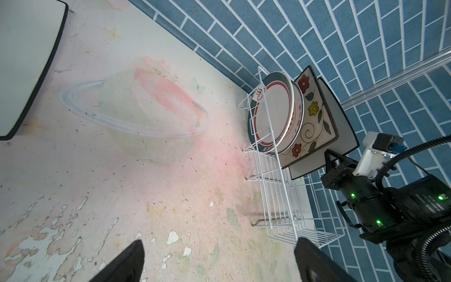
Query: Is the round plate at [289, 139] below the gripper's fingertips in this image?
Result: No.
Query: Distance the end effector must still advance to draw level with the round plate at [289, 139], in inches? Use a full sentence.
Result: Only counting the approach direction, the round plate at [289, 139] is forward of the fingertip plane by 11.6 in.
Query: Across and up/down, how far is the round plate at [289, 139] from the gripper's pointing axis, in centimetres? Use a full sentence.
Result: The alignment correction needed for the round plate at [289, 139] in the gripper frame is 16.9 cm right and 6.4 cm down.
